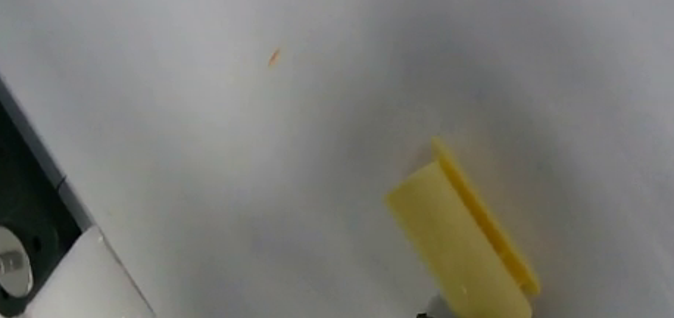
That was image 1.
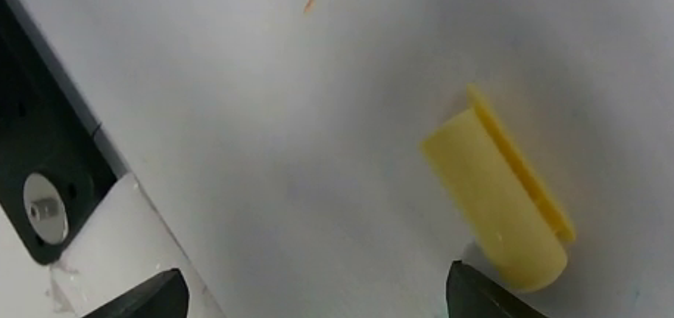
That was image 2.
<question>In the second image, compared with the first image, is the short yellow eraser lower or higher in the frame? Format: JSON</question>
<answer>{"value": "higher"}</answer>
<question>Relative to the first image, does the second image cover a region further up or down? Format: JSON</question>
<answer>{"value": "down"}</answer>
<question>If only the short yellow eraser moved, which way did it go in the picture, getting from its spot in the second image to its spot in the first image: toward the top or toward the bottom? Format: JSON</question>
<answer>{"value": "toward the bottom"}</answer>
